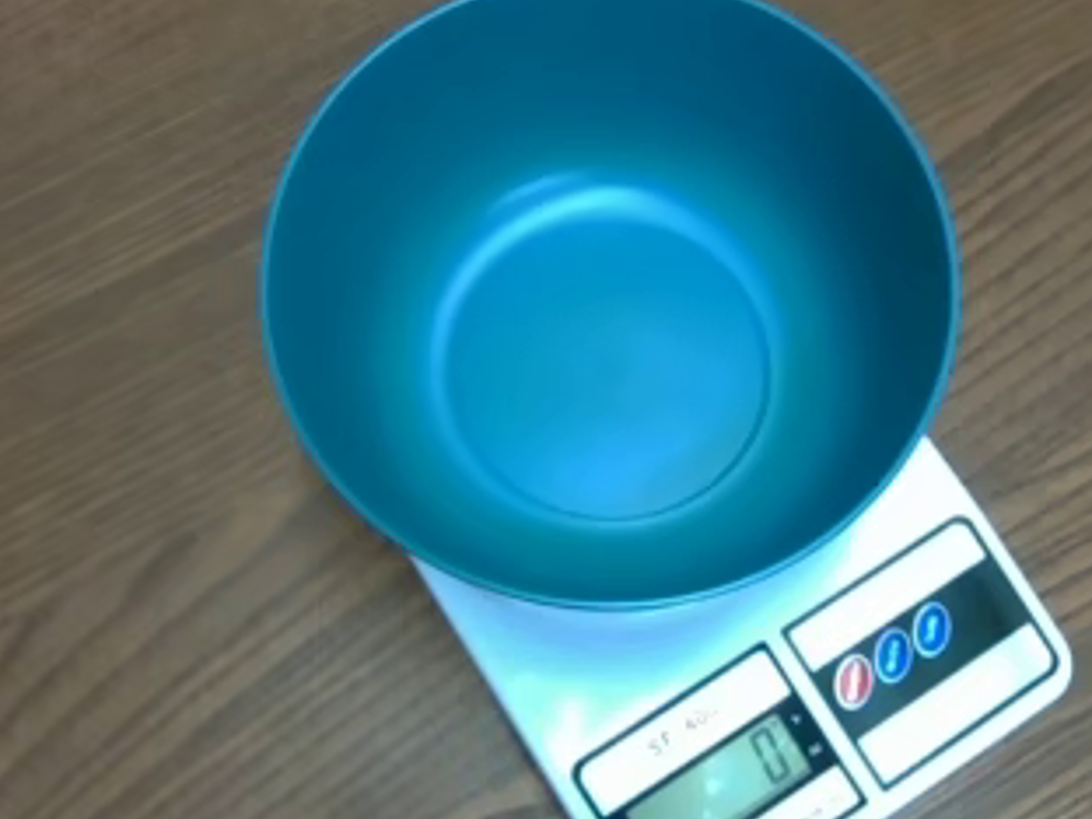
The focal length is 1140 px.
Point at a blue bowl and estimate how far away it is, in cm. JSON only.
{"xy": [610, 246], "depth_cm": 34.3}
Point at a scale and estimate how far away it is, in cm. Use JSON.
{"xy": [743, 719], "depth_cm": 32.9}
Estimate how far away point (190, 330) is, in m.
0.37
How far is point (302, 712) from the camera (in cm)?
34.4
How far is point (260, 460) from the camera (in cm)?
36.3
